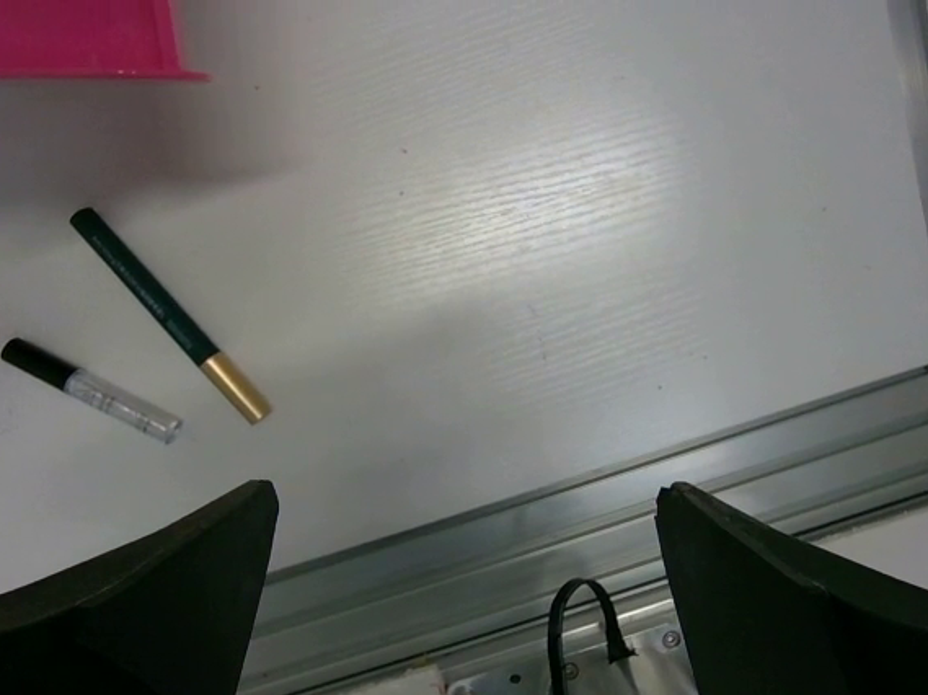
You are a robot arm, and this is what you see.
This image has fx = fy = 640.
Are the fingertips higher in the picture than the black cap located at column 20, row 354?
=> No.
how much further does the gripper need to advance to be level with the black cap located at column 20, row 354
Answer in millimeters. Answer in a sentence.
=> For the fingertips to be even with the black cap located at column 20, row 354, the arm must advance 144 millimeters.
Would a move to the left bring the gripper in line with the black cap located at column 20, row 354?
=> Yes
